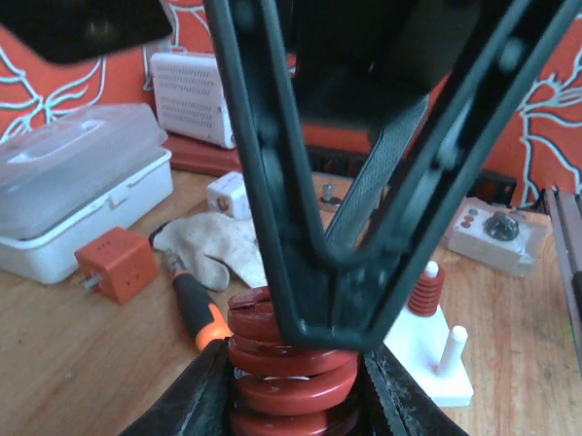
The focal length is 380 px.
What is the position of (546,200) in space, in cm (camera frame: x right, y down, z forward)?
(40.9, -2.7, 59.8)

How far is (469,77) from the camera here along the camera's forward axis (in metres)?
0.053

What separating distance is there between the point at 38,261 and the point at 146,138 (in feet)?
0.734

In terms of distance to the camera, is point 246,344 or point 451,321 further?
point 451,321

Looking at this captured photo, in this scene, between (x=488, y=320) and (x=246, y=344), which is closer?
(x=246, y=344)

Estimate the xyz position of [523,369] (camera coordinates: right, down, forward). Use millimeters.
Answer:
(218, 142, 350)

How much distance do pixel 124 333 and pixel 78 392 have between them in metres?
0.070

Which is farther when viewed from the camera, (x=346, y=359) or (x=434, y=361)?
(x=434, y=361)

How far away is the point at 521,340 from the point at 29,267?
0.552 m

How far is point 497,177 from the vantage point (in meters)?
0.626

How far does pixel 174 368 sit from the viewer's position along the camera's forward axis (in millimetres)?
364

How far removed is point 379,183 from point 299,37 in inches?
1.95

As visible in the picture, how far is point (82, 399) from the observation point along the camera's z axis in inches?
13.40

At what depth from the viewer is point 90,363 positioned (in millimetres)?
372

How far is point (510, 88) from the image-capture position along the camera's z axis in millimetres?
51

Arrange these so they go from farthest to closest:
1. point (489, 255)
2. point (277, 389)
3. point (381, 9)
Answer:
point (489, 255) > point (381, 9) > point (277, 389)

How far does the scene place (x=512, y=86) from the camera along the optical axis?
1.99 inches

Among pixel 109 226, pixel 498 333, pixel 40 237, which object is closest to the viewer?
pixel 498 333

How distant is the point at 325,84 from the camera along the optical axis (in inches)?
4.84

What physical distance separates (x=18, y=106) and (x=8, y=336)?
34.6 centimetres

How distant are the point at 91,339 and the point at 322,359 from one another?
0.403m

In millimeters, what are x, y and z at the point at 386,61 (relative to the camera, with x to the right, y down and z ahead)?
(29, -47, 114)

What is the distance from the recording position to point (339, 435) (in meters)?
0.071
